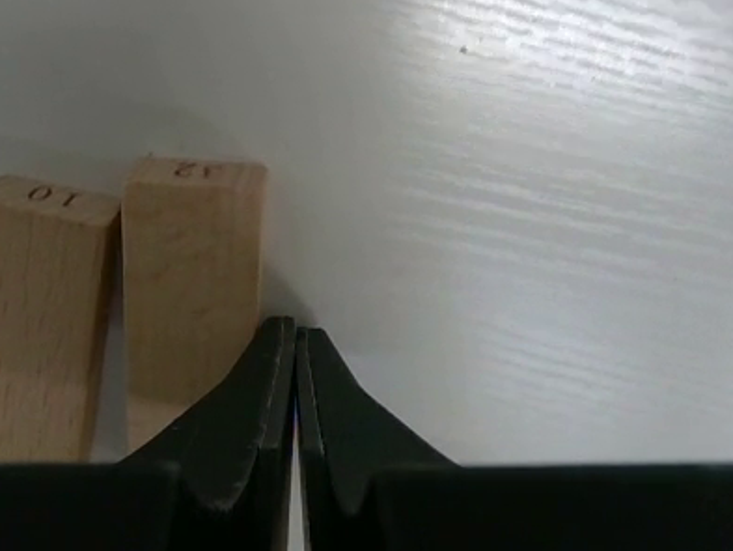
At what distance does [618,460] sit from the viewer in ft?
0.555

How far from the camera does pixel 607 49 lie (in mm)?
131

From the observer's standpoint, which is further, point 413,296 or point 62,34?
point 413,296

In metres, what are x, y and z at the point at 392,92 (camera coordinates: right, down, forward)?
(0.005, -0.033, 0.132)

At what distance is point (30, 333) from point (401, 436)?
82 mm

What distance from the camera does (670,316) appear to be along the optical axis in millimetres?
154

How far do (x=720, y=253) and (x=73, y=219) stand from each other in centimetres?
12.3

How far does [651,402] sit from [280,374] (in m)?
0.091

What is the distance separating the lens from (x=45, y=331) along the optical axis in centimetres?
13.5

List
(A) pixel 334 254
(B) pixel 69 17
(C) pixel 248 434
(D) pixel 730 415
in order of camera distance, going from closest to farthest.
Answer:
(C) pixel 248 434, (B) pixel 69 17, (A) pixel 334 254, (D) pixel 730 415

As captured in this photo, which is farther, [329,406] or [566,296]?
[566,296]

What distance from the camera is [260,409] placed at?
9.5 cm

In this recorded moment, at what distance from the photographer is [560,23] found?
5.05 inches

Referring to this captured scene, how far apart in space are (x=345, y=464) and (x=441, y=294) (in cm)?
7.5

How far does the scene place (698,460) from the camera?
0.170 m

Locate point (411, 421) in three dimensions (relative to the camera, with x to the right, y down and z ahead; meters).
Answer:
(0.009, 0.031, 0.162)

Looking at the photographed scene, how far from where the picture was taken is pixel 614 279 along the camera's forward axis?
5.90 inches

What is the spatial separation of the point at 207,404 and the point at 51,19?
0.075 meters

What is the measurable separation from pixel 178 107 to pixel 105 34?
0.058 ft

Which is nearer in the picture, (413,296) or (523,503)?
(523,503)

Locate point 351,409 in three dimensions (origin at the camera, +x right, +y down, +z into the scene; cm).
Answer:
(-0.2, 1.7, 9.6)

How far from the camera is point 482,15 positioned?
12.7 centimetres

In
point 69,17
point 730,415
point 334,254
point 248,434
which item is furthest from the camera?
point 730,415
